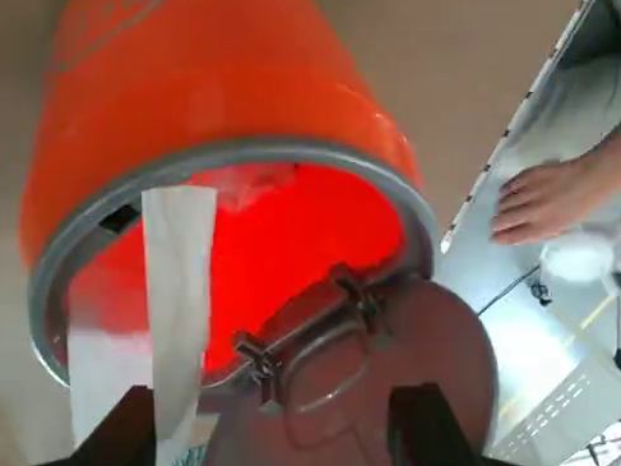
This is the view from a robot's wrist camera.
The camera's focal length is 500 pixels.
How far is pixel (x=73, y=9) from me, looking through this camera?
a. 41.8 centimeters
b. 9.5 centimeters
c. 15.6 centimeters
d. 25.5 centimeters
d
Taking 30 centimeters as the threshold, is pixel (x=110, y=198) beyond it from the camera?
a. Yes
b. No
b
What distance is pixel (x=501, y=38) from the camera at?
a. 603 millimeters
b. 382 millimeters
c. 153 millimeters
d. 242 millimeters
b
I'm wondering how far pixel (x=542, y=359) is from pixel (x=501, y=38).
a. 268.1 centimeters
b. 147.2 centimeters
a
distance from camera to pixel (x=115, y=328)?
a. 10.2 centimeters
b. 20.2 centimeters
b
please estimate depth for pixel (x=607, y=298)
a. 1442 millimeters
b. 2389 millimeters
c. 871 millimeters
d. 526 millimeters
b
